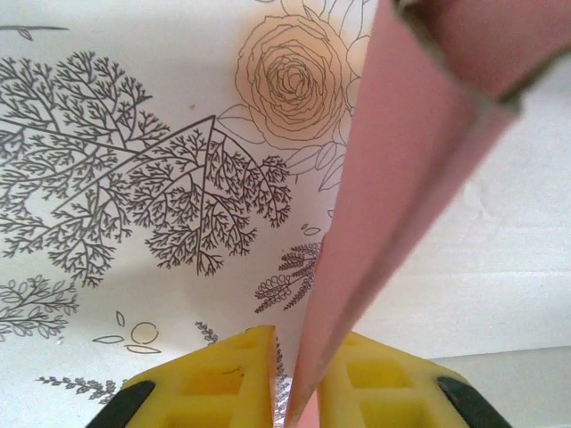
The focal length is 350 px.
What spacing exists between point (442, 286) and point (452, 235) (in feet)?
0.068

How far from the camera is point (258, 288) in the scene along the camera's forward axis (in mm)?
116

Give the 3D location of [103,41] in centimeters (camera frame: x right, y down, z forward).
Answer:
(-4.7, -4.4, 8.8)

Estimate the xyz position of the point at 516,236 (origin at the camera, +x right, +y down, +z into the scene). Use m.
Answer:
(0.091, 0.009, 0.138)

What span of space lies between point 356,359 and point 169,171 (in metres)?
0.070

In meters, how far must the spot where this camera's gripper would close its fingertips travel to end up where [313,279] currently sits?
0.033

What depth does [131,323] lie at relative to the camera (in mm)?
102

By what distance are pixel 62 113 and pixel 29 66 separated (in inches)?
0.48

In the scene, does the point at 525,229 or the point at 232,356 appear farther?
the point at 525,229

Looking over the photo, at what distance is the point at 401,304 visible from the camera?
0.132 meters

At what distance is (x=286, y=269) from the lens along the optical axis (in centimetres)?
12.0

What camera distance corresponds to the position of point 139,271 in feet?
0.330

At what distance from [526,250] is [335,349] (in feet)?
0.371

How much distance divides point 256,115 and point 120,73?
0.126ft

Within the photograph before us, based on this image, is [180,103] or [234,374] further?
[180,103]

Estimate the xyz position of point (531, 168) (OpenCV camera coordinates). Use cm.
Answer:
(9.3, -1.8, 13.1)

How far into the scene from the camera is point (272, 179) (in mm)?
112

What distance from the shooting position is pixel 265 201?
4.43 inches

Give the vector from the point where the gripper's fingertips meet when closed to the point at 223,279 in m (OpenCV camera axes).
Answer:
(-0.023, -0.014, 0.017)

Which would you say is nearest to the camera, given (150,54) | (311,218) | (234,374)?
(234,374)

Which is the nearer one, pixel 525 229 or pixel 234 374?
pixel 234 374

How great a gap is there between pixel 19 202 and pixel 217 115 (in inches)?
2.20

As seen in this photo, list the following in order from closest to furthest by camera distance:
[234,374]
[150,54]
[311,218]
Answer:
1. [234,374]
2. [150,54]
3. [311,218]

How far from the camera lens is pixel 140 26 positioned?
0.091 m

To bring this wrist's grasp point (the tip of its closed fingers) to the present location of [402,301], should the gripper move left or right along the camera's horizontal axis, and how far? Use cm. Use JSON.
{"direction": "right", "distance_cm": 4.2}

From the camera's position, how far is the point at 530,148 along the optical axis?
0.128 meters

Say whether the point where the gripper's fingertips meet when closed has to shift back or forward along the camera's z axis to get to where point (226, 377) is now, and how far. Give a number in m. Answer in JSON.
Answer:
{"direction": "back", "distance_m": 0.021}
